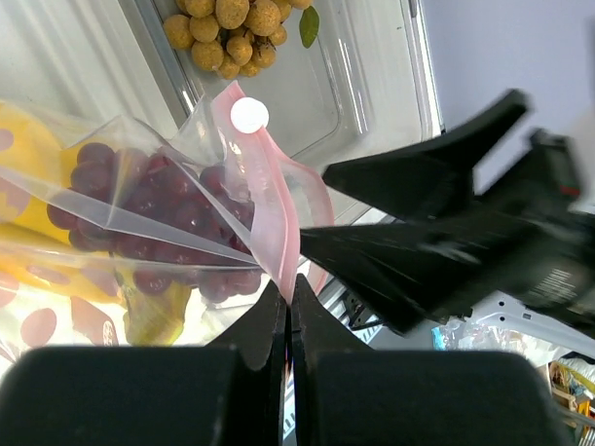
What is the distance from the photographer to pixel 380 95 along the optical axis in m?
0.541

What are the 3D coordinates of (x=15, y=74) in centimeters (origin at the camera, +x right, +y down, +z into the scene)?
(-20.7, -10.9, 27.6)

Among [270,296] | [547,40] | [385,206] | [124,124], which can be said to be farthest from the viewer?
[547,40]

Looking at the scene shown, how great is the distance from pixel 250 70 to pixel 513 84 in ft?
1.578

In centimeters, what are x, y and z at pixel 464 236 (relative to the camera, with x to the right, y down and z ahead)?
(6.8, 0.5, 15.5)

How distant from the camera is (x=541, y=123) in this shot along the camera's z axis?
2.060ft

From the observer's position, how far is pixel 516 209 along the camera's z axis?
0.148 metres

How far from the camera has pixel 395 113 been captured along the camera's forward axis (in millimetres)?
516

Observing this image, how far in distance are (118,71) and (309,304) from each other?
0.305 meters

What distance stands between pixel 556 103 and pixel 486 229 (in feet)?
1.943

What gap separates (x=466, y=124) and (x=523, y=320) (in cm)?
33.5

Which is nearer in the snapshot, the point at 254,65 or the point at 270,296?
the point at 270,296

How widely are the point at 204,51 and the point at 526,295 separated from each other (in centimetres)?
30.3

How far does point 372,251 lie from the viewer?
0.601ft

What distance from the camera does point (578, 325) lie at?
0.193 meters

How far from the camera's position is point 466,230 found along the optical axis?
0.156 m

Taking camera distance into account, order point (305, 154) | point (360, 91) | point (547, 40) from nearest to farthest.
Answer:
1. point (305, 154)
2. point (360, 91)
3. point (547, 40)

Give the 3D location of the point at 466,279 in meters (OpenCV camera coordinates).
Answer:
(0.074, 0.025, 0.165)

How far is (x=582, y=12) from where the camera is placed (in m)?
0.518

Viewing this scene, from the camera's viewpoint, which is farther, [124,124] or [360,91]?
[360,91]

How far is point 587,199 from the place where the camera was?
15.8 cm

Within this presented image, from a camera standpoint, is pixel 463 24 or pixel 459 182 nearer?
pixel 459 182

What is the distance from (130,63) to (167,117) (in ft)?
0.171
